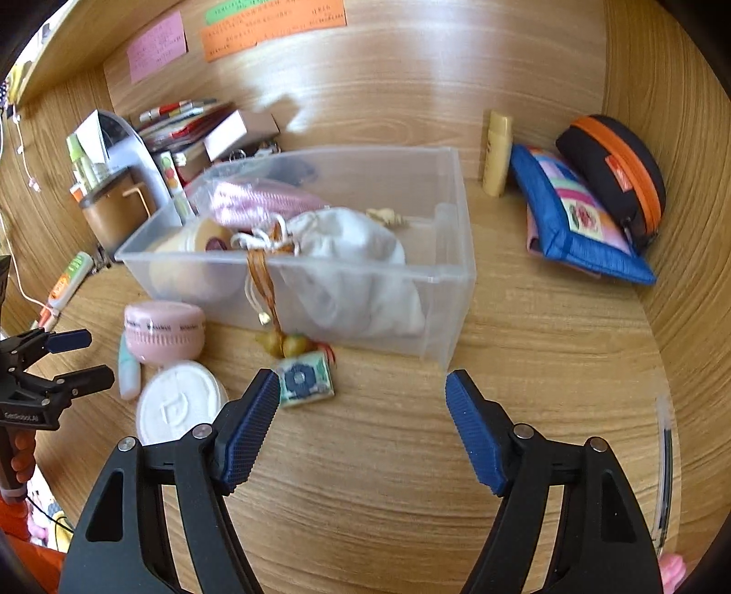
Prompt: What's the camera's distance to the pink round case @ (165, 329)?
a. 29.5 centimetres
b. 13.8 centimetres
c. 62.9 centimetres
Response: b. 13.8 centimetres

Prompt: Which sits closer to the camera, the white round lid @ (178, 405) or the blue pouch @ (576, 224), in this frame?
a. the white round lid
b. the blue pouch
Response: a. the white round lid

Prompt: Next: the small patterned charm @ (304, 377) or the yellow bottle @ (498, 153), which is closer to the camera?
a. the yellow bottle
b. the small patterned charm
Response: b. the small patterned charm

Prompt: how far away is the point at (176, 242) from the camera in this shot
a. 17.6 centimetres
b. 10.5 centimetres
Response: a. 17.6 centimetres

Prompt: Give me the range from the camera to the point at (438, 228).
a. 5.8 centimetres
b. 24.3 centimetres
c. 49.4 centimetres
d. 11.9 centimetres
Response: b. 24.3 centimetres

